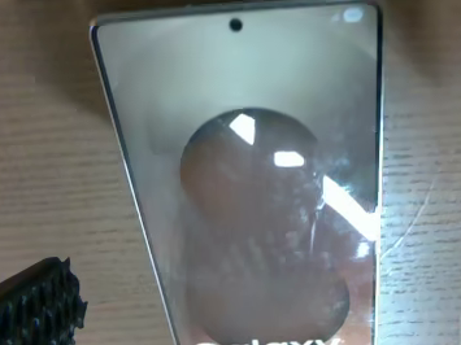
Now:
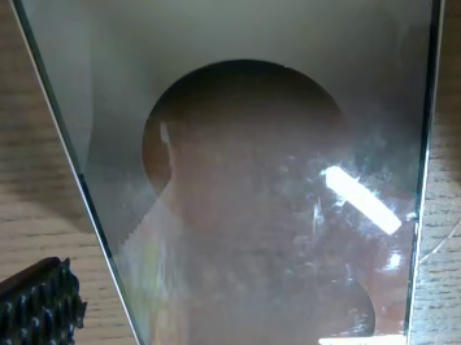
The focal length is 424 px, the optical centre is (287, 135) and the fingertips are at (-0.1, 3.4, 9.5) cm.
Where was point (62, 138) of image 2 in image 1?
[126, 165]
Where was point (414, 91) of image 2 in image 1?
[369, 128]
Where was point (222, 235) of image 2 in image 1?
[234, 231]
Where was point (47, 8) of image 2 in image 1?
[124, 78]
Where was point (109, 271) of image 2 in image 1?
[151, 263]
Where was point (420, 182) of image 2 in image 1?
[376, 193]
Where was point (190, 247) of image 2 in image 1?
[210, 240]
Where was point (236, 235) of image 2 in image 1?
[243, 231]
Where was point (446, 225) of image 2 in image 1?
[402, 225]
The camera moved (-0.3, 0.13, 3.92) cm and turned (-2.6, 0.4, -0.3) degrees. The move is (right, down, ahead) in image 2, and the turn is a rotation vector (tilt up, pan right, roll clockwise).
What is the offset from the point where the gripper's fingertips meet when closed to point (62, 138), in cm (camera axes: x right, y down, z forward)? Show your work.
In image 1: (126, 165)
Lens distortion: small
With the camera's turn undone = (126, 165) rotated by (2.6, -0.4, 0.3) degrees = (123, 145)
Parallax in x = 123 - 62 = 61 px
Pixels from centre = 123 - 287 = -164 px
Depth = (focal length * move right - pixels from centre * move ahead) / parallax = (424 * (-0.3) - (-164) * 3.92) / 61 = (-127.2 - (-642.88)) / 61 = 515.68 / 61 = 8.5 cm
Right of the camera = (x - centre x) * depth / focal length = (62 - 287) * 8.5 / 424 = -4.5 cm
Down from the camera = (y - centre y) * depth / focal length = (138 - 135) * 8.5 / 424 = 0.1 cm
From the fingertips = (right, down, depth) - fingertips = (-4.5, 0.1, 8.5) - (-0.1, 3.4, 9.5) = (-4.4, -3.3, -1.0) cm
Is that point where the fingertips would close? no
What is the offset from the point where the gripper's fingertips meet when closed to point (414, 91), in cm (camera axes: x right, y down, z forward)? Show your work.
In image 1: (369, 128)
Lens distortion: small
With the camera's turn undone = (369, 128) rotated by (2.6, -0.4, 0.3) degrees = (366, 109)
Parallax in x = 366 - 414 = -48 px
Pixels from centre = 366 - 287 = 79 px
Depth = (focal length * move right - pixels from centre * move ahead) / parallax = (424 * (-0.3) - 79 * 3.92) / (-48) = (-127.2 - 309.68) / (-48) = -436.88 / (-48) = 9.1 cm
Right of the camera = (x - centre x) * depth / focal length = (414 - 287) * 9.1 / 424 = 2.7 cm
Down from the camera = (y - centre y) * depth / focal length = (91 - 135) * 9.1 / 424 = -0.9 cm
From the fingertips = (right, down, depth) - fingertips = (2.7, -0.9, 9.1) - (-0.1, 3.4, 9.5) = (2.8, -4.3, -0.4) cm
Is that point where the fingertips would close? no
